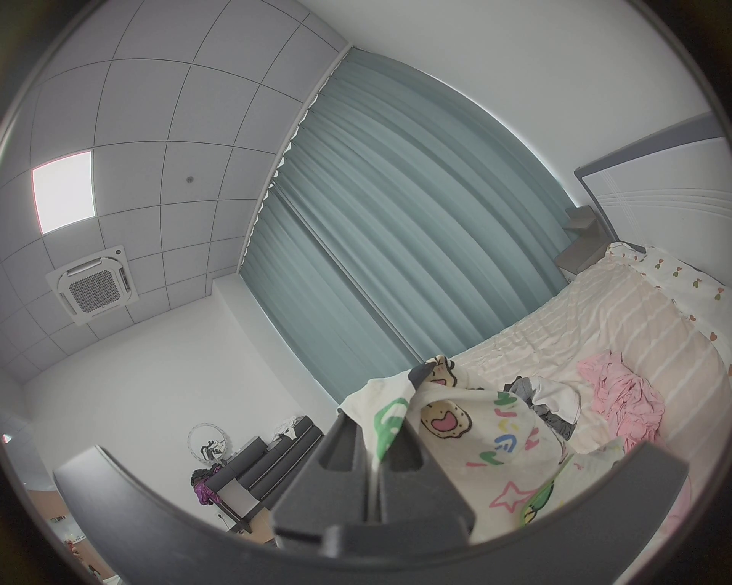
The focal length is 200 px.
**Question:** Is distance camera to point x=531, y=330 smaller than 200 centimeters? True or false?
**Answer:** True

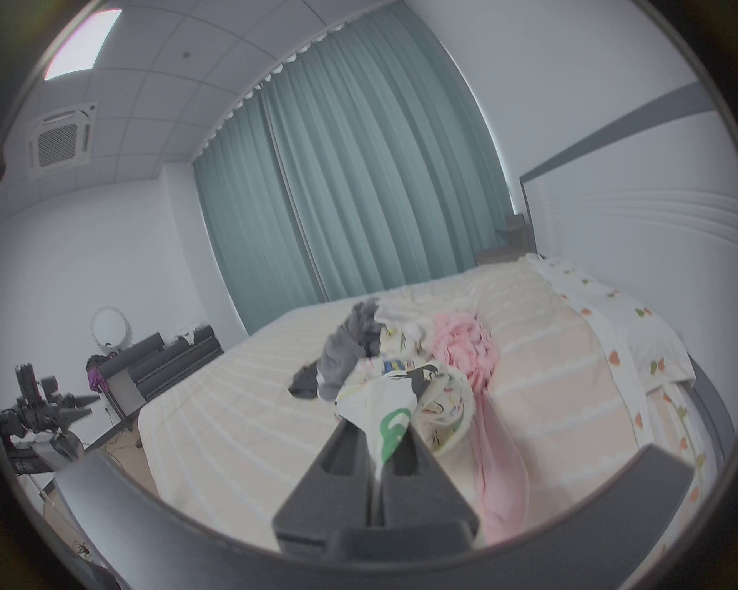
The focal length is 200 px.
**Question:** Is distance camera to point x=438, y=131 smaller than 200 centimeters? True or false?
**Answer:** True

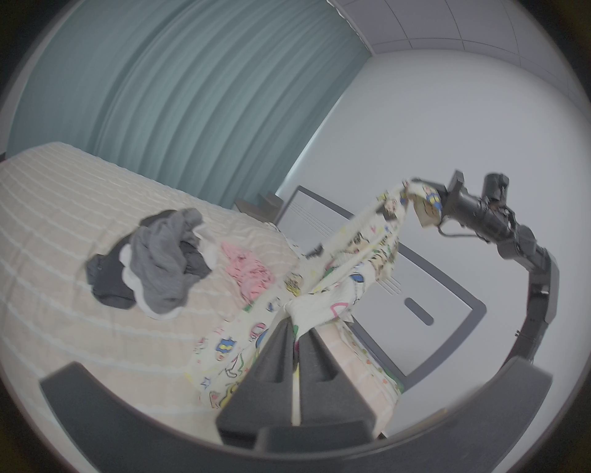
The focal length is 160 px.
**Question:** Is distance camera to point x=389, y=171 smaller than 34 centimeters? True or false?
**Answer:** False

